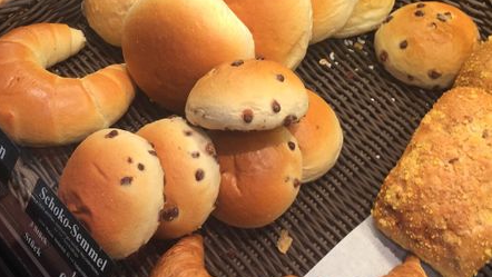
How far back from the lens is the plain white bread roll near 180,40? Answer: 70.4 cm.
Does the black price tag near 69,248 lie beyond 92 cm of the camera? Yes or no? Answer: No.
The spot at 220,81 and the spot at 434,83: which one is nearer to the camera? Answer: The spot at 220,81.
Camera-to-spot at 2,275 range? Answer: 63.9 cm.
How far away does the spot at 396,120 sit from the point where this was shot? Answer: 78.2 cm.
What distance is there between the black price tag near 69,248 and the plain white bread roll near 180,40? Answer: 18.2 cm.
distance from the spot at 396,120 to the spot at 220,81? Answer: 18.2 cm.
